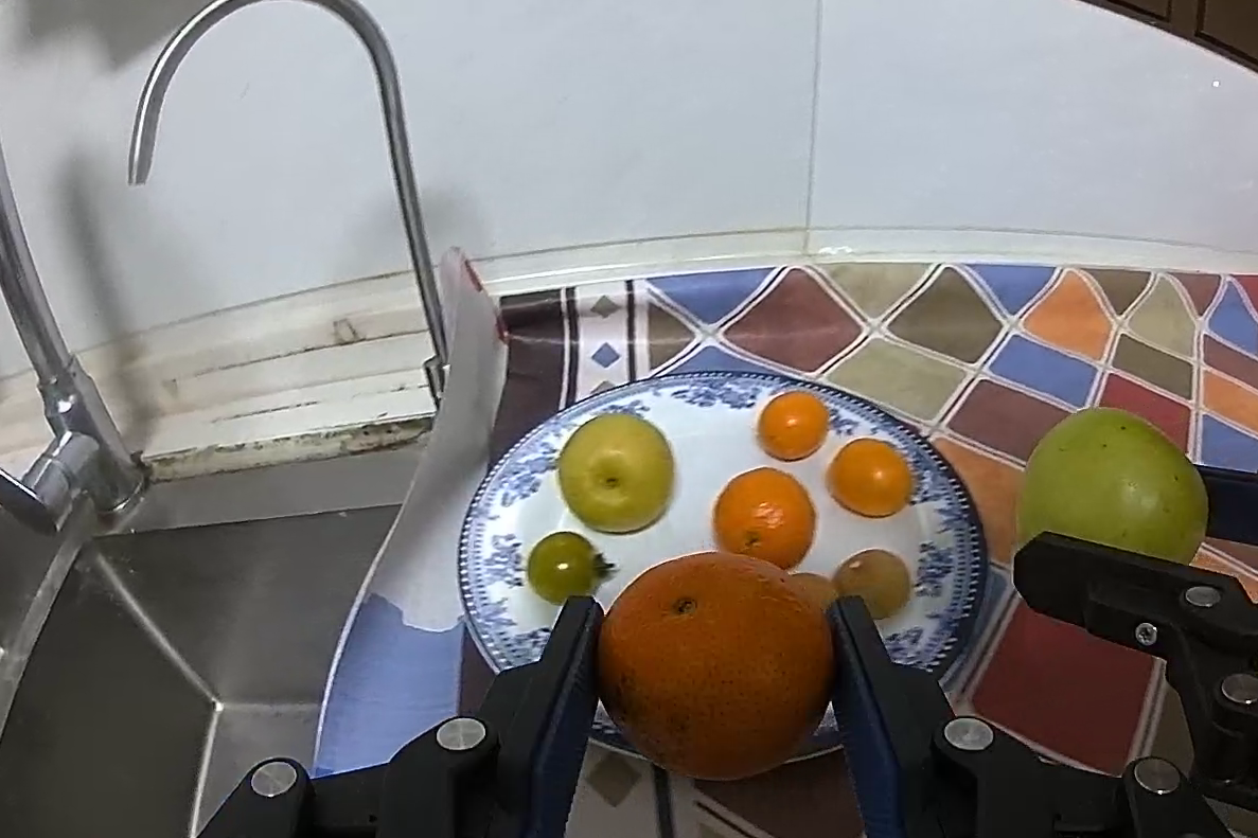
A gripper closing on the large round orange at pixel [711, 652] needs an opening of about 39mm.
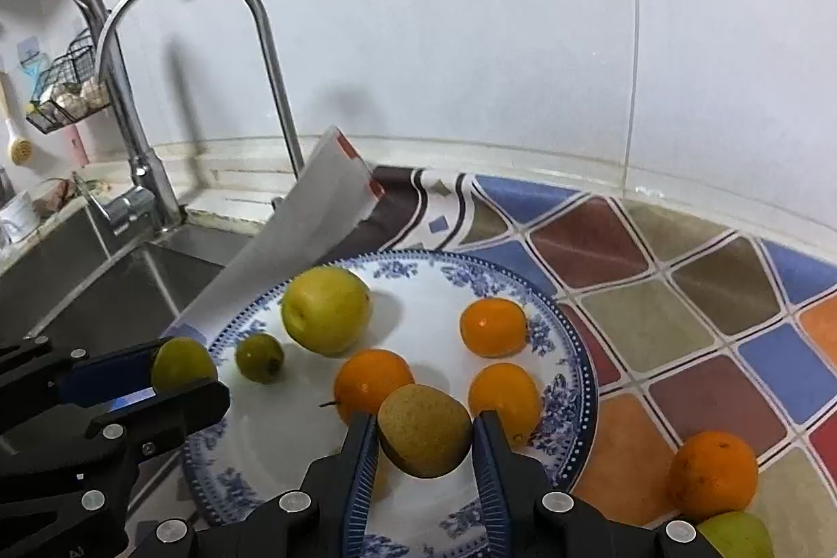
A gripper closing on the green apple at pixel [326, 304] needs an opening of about 47mm.
